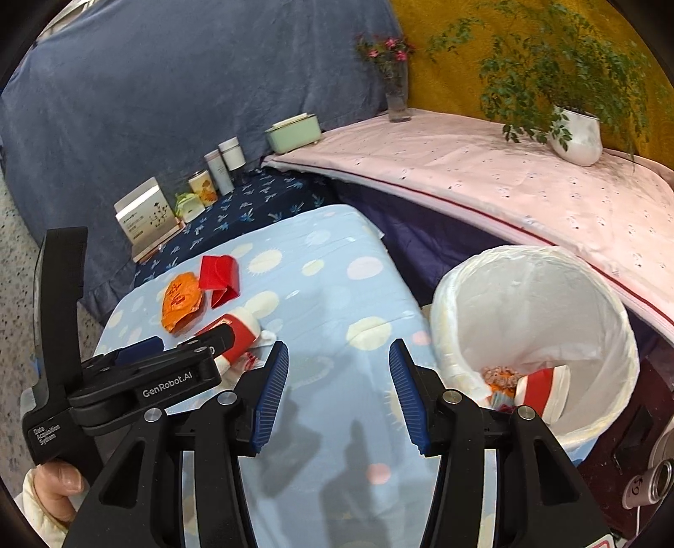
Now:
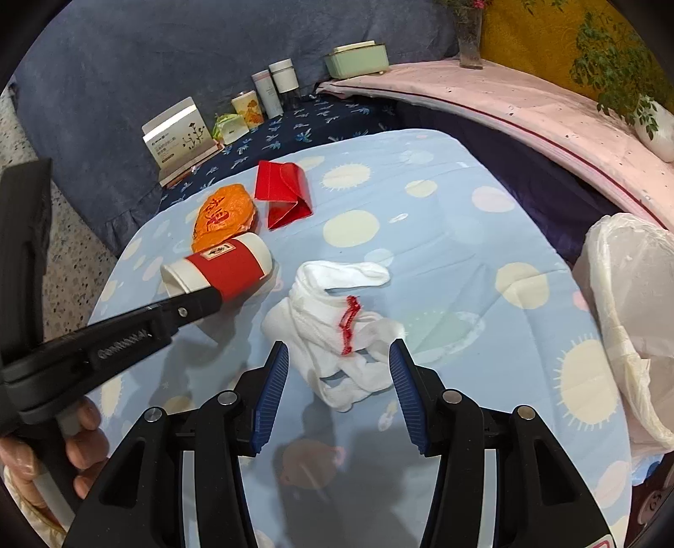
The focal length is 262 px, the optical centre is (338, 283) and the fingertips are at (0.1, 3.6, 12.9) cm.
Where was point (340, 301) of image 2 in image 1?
[244, 356]
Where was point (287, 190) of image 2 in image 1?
[219, 281]
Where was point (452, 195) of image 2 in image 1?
[333, 270]
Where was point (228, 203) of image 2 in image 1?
[184, 288]
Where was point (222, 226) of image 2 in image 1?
[181, 306]
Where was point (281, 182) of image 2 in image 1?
[215, 275]
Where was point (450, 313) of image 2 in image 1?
[311, 359]
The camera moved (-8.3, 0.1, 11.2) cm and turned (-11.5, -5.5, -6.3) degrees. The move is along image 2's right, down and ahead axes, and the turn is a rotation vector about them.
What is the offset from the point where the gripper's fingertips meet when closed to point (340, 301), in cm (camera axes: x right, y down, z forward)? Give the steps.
Match in image 1: (244, 356)
Lens distortion: too large to triangulate
Depth by eye ~ 17.5 cm
Right of the camera = (x - centre x) * depth / focal length = (340 - 338) * 17.5 / 262 = 0.1 cm
Down from the camera = (y - centre y) * depth / focal length = (301 - 283) * 17.5 / 262 = 1.2 cm
From the fingertips = (right, down, depth) - fingertips = (0.1, 1.2, 17.5) - (0.1, 3.6, 12.9) = (0.0, -2.4, 4.6) cm
Between the fingers? no
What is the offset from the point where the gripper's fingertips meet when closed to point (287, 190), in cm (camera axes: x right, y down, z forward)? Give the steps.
Match in image 1: (219, 281)
Lens distortion: too large to triangulate
Depth by eye ~ 26.4 cm
Right of the camera ~ -5.4 cm
Down from the camera ~ -10.0 cm
From the fingertips = (right, down, depth) - fingertips = (-5.4, -10.0, 26.4) - (0.1, 3.6, 12.9) = (-5.5, -13.6, 13.5) cm
Between the fingers? no
